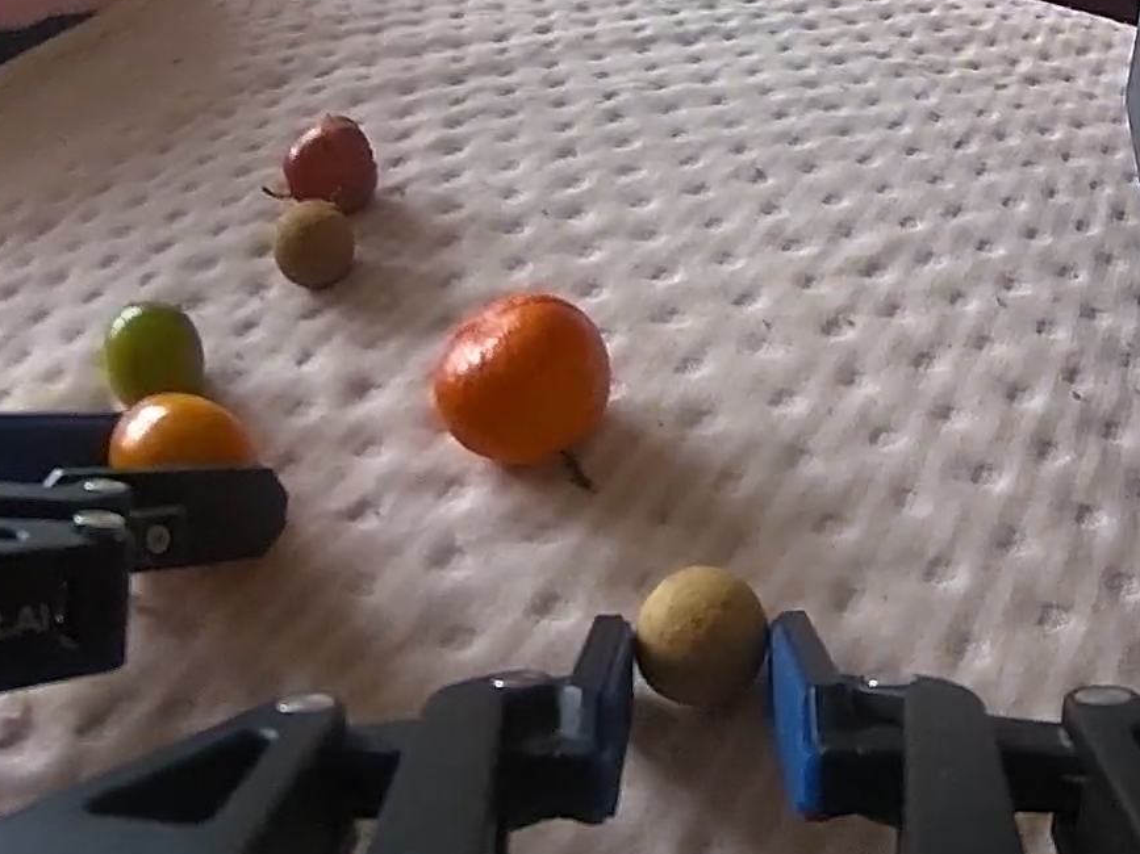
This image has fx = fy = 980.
lens-to-orange fruit at (521,382) distance: 201 millimetres
further back: the green fruit at (149,354) or the red fruit at (332,163): the red fruit
required jaw opening for the orange fruit at (521,382): 39 millimetres
